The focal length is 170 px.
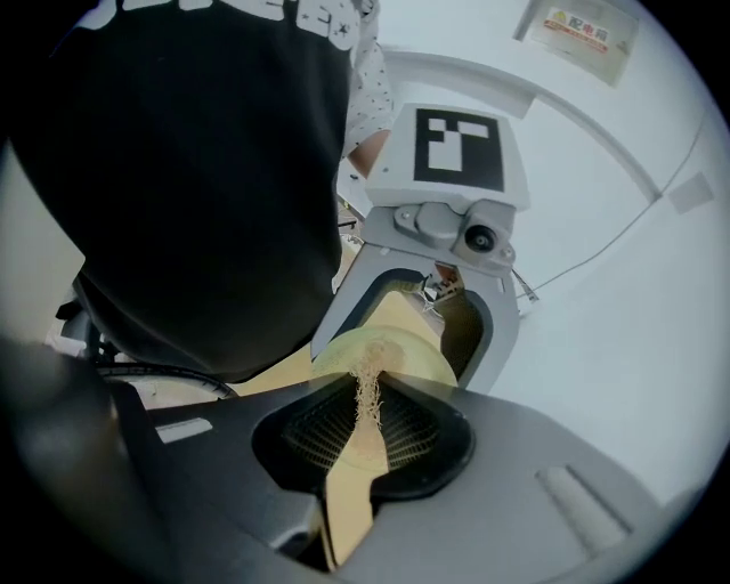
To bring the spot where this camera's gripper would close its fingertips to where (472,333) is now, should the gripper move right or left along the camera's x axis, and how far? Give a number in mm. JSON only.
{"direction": "right", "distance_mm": 89}

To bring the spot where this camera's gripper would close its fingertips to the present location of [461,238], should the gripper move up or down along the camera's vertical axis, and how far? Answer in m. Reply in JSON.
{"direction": "up", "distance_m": 0.083}

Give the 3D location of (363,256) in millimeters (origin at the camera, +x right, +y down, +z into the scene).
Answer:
(-1, -22, 125)

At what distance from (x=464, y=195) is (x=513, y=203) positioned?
33 millimetres

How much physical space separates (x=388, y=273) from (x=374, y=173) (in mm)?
69

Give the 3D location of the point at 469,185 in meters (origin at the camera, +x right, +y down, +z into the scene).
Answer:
(0.065, -0.063, 0.088)

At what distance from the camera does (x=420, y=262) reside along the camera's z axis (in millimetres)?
117

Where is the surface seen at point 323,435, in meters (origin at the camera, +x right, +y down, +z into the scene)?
(-0.017, 0.062, 0.058)

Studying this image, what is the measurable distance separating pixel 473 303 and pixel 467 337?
29mm

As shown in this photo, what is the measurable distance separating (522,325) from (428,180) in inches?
45.73

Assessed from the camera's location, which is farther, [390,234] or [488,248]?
[390,234]

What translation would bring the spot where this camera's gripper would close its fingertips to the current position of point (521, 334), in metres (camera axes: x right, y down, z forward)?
(0.878, 0.216, 0.637)

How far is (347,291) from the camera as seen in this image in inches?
4.88

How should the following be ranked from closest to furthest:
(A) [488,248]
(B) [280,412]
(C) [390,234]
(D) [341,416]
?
(B) [280,412]
(D) [341,416]
(A) [488,248]
(C) [390,234]

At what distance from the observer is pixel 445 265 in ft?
0.39

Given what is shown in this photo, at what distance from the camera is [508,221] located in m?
0.08

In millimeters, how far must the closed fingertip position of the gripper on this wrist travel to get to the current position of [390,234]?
95

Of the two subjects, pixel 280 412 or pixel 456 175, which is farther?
pixel 456 175

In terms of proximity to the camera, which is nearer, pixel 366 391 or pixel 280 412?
pixel 280 412

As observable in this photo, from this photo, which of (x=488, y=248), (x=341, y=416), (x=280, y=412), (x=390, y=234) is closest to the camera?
(x=280, y=412)

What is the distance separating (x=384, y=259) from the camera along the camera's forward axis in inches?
4.79

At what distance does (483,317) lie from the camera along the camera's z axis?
0.11 meters

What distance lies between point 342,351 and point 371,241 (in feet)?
0.26

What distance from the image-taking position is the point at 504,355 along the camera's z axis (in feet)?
0.32

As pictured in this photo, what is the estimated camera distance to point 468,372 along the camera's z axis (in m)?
0.10

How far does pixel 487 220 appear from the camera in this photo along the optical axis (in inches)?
3.37

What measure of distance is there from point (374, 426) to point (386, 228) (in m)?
0.13
